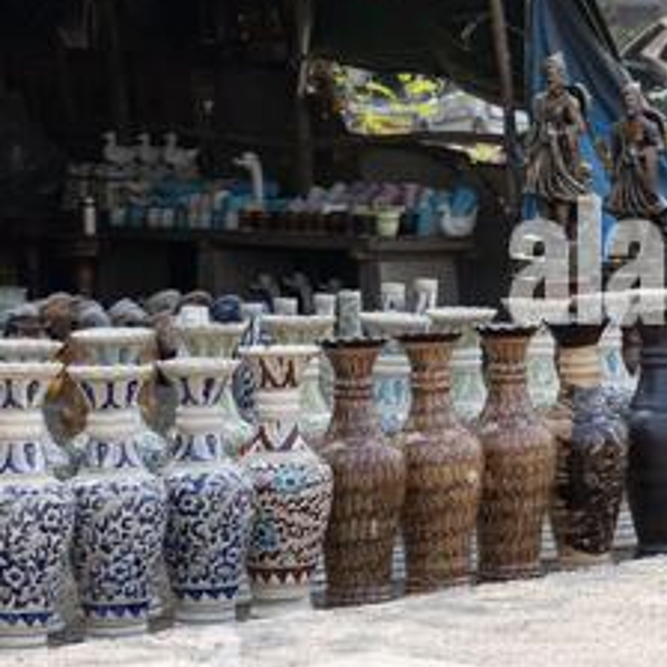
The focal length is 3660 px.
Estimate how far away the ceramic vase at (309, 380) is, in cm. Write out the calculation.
Opposite edges: (317, 314), (317, 446)
Actual size ≈ 36.9 cm
Size in pixels = 446 − 314 = 132 px
Distance = focal length × actual size / size in pixels = 3660 × 36.9 / 132 = 1023.1 cm
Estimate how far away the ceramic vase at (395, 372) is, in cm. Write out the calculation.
Opposite edges: (375, 310), (395, 434)
Actual size ≈ 35.9 cm
Size in pixels = √((395 − 375)² + (434 − 310)²) = 126 px
Distance = focal length × actual size / size in pixels = 3660 × 35.9 / 126 = 1042.8 cm
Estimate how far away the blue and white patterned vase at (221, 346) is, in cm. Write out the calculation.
Opposite edges: (225, 323), (233, 454)
Actual size ≈ 36.6 cm
Size in pixels = √((233 − 225)² + (454 − 323)²) = 131 px
Distance = focal length × actual size / size in pixels = 3660 × 36.6 / 131 = 1022.6 cm
